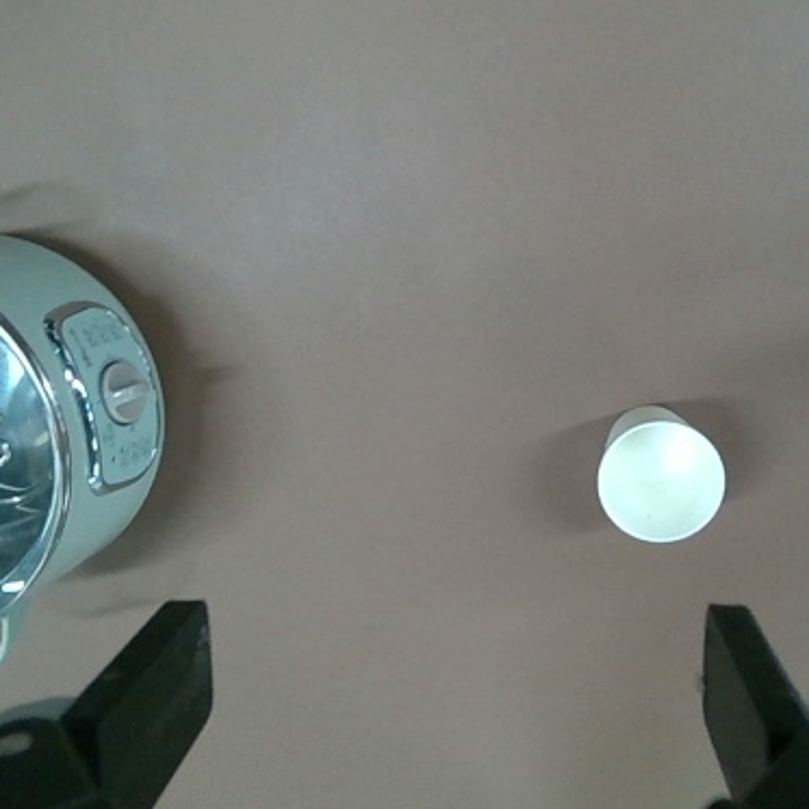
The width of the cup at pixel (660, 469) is 7.6 cm.
